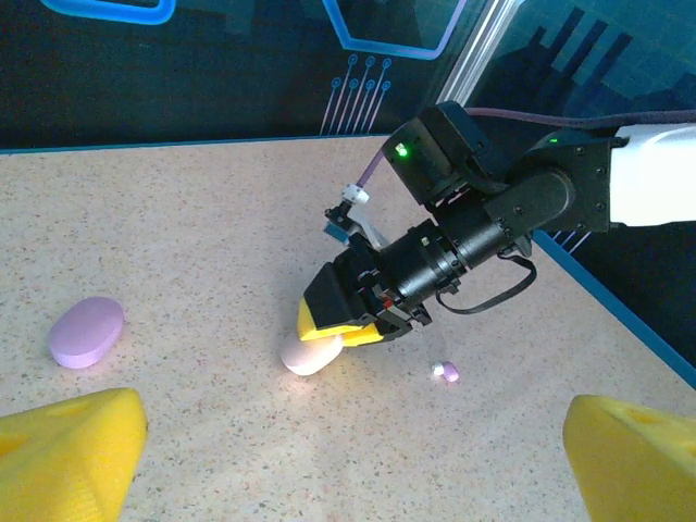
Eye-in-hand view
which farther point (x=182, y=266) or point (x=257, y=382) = point (x=182, y=266)
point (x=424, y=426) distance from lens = 39.6 centimetres
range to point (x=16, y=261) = 37.5 centimetres
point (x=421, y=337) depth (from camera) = 47.3 centimetres
